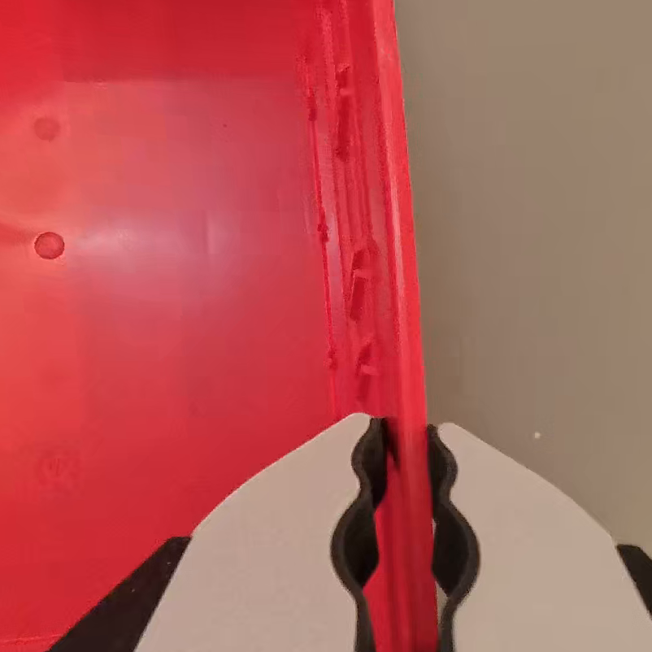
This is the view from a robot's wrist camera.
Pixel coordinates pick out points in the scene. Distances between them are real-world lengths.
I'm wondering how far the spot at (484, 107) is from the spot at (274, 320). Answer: 11.6 cm.
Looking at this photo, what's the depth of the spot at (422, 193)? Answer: 25.5 cm.
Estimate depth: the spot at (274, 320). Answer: 23.3 cm.
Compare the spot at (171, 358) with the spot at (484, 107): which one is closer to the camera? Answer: The spot at (171, 358).
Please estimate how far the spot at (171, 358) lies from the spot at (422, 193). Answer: 10.8 cm.
